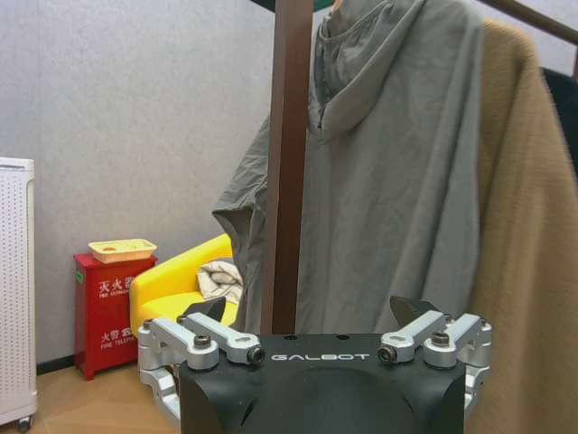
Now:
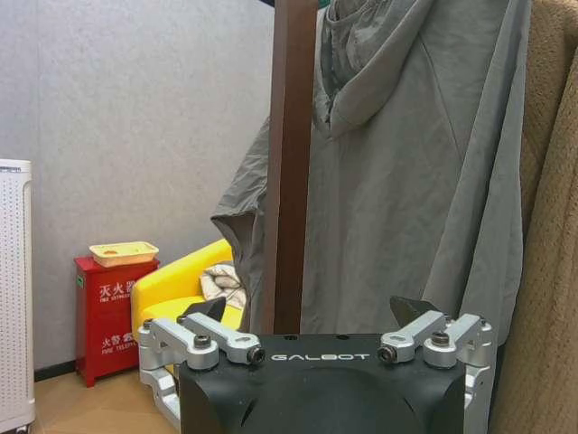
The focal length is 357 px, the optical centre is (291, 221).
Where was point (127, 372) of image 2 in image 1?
[126, 366]
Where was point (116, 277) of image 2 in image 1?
[115, 273]
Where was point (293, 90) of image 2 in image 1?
[289, 100]
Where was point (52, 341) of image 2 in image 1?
[52, 335]
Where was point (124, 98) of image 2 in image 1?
[122, 98]
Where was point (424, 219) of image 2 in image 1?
[399, 212]
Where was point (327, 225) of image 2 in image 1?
[319, 219]
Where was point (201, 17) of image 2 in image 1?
[198, 19]
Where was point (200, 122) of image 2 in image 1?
[196, 122]
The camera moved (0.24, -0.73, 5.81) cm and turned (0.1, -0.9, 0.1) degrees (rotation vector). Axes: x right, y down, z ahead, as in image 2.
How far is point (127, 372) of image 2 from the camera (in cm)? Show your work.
Same point in image 1: (126, 366)
Lens distortion: small
Corrected for the turn = (126, 366) rotated by (-0.1, 0.9, -0.1) degrees = (133, 366)
Shift in x = 133 - 127 = 6 px, too small to triangulate
Depth ≈ 179.4 cm
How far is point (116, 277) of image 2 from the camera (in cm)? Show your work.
Same point in image 1: (115, 273)
Lens distortion: small
Corrected for the turn = (115, 273) rotated by (-0.1, 0.9, -0.1) degrees = (122, 274)
Shift in x = 122 - 116 = 6 px, too small to triangulate
Depth ≈ 167.5 cm
